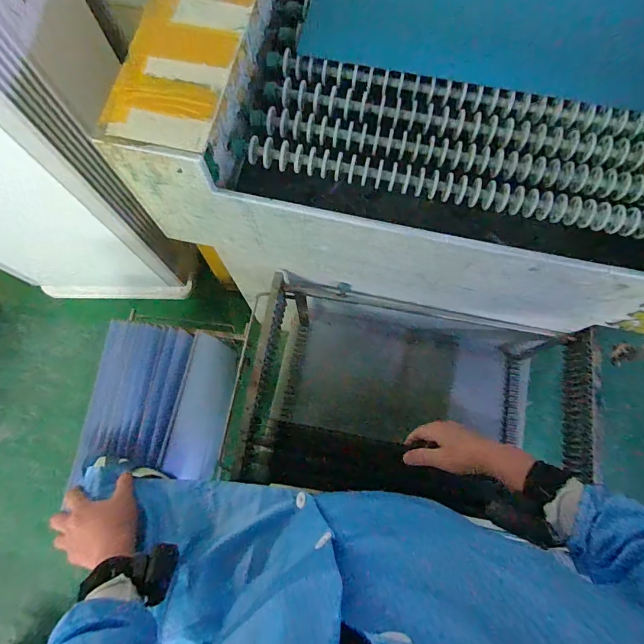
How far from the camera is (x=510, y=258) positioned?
552 mm

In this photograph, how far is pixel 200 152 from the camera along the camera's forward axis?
0.50 meters

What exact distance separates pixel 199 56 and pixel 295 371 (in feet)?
2.21

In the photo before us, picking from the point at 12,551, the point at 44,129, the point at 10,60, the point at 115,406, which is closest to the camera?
the point at 10,60

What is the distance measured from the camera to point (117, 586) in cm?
47.3

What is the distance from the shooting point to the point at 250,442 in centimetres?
71.6

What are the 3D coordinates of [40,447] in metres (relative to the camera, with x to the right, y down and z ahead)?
(-1.029, 0.460, 1.468)

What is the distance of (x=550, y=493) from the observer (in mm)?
473

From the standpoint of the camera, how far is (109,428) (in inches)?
43.13

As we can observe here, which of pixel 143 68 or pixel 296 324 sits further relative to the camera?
pixel 296 324

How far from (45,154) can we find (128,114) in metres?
0.39

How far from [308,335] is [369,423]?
0.26 metres

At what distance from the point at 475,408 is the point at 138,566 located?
781mm

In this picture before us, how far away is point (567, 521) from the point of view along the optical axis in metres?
0.45

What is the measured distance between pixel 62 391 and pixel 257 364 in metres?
1.17

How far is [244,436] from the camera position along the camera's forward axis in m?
0.72

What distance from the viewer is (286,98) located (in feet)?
2.05

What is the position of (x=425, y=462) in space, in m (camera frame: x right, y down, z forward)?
(0.153, 0.208, 0.595)

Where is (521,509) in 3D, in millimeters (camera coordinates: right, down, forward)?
(247, 232, 496)

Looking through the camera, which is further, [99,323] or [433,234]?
[99,323]

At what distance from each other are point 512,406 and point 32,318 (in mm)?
1671

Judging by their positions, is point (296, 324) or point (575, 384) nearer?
point (575, 384)

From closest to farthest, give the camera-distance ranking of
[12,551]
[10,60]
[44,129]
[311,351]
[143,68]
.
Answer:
[143,68] → [10,60] → [44,129] → [311,351] → [12,551]
